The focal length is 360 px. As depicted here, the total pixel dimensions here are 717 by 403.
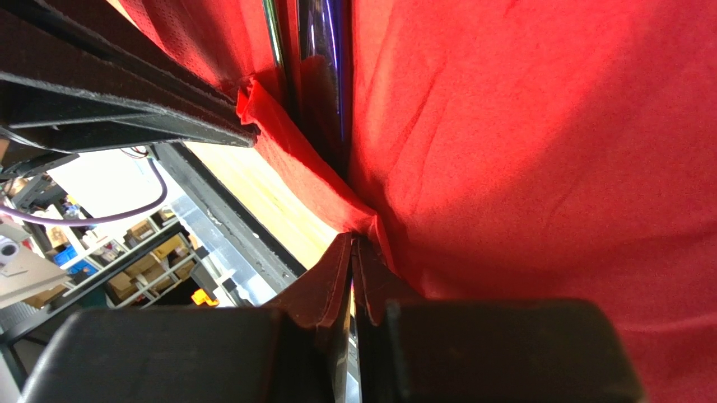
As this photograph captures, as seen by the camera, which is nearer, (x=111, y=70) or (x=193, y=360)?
(x=193, y=360)

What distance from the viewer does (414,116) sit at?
0.082 m

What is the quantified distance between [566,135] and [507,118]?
1.0cm

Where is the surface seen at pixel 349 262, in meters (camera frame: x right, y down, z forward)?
(-0.002, 0.020, 0.117)

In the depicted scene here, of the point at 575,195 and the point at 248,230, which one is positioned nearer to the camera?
the point at 575,195

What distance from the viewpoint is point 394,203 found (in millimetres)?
111

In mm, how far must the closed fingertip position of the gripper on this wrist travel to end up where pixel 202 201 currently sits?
305

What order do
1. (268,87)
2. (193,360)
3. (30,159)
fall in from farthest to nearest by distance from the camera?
(30,159)
(268,87)
(193,360)

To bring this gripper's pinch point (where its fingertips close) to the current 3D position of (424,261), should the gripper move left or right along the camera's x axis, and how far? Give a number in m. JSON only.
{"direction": "right", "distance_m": 0.024}

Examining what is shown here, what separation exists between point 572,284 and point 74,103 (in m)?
0.161

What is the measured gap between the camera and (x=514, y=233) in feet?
0.268

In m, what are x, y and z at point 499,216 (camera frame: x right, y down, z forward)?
(0.033, 0.004, 0.082)

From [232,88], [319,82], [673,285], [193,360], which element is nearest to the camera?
[193,360]

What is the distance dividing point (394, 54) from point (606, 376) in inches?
2.57

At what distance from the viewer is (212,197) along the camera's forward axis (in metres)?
0.361

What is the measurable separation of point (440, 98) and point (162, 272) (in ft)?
16.587

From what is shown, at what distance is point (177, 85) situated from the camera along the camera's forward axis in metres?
0.124

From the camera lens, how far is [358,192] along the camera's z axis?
12.4 centimetres

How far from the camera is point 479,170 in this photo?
0.078 metres

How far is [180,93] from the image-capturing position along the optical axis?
125mm

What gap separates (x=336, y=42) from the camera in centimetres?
8.4

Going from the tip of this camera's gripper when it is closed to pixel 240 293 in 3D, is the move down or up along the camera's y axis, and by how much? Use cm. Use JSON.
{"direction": "down", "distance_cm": 18.7}

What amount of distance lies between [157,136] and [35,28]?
0.057 meters

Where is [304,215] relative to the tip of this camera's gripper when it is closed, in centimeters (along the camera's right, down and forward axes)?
(-2.5, -0.9, 4.0)

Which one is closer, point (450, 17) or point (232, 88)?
point (450, 17)

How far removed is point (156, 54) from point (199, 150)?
177mm

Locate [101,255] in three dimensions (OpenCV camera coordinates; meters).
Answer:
(-2.610, 0.574, 3.701)
